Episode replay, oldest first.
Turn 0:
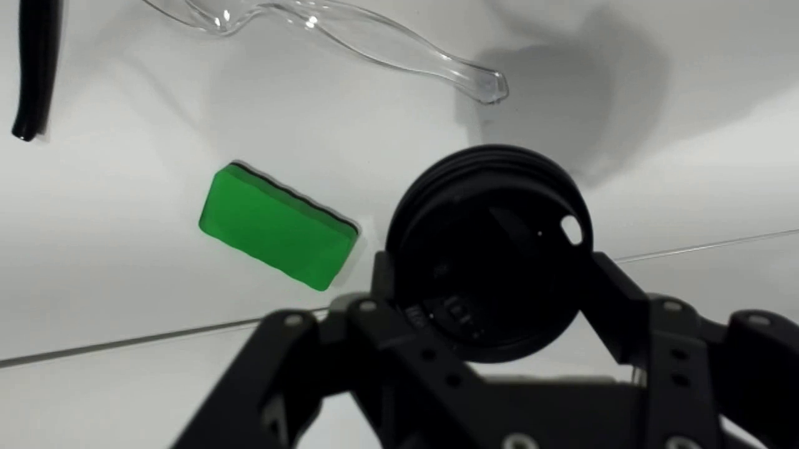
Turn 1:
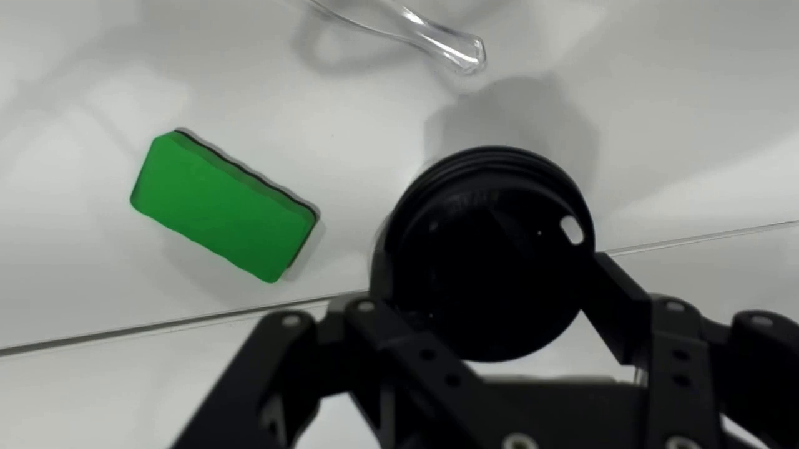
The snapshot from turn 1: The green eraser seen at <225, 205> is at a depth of 28.4 cm.
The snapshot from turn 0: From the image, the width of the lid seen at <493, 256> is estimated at 7.7 cm.
